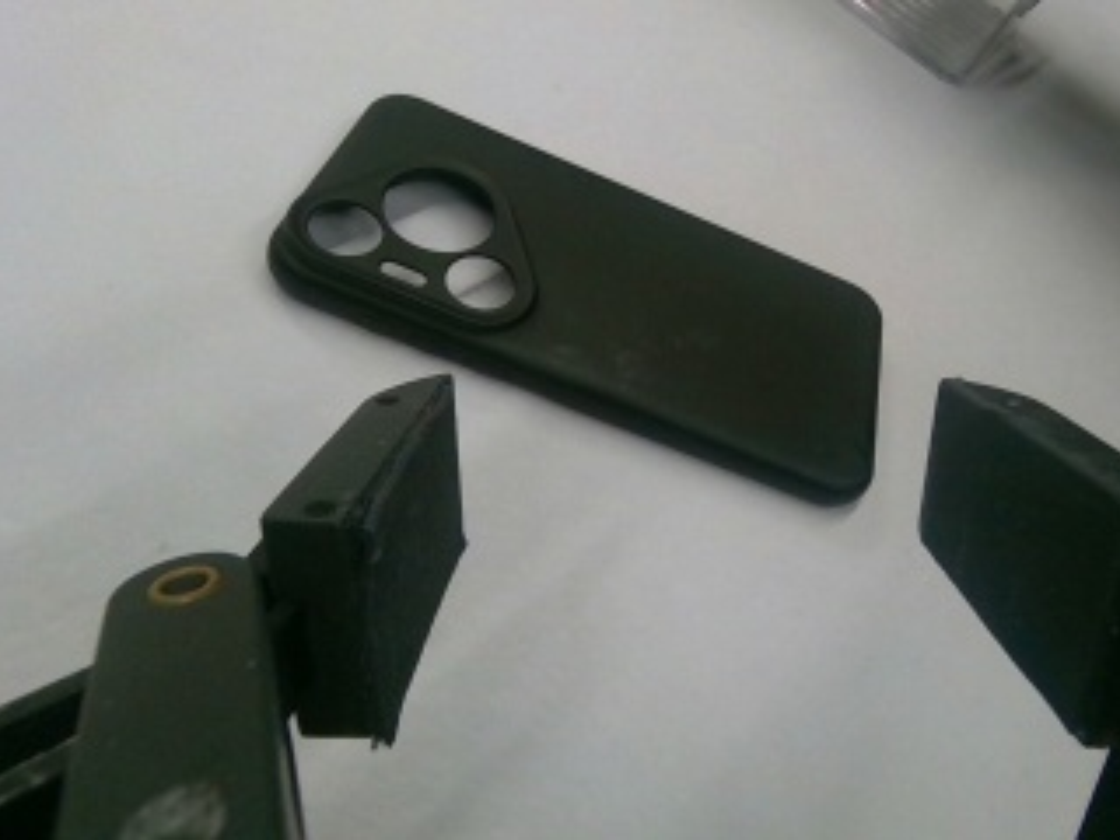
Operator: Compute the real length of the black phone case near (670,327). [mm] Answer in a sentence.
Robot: It's about 163 millimetres long.
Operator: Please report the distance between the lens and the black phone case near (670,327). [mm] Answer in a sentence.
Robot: The depth is 206 millimetres.
